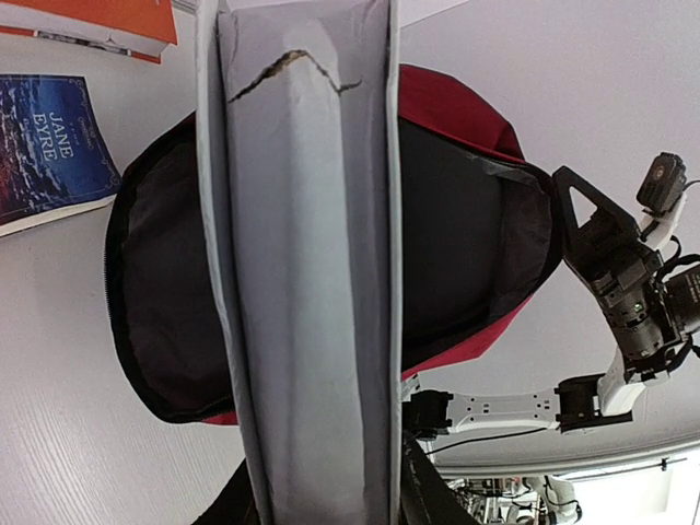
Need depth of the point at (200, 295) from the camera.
0.244 meters
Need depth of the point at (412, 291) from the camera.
0.355 meters
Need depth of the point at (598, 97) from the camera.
0.564 meters
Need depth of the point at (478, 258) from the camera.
0.331 meters
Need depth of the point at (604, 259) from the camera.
0.249 meters
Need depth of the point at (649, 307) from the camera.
0.253 meters
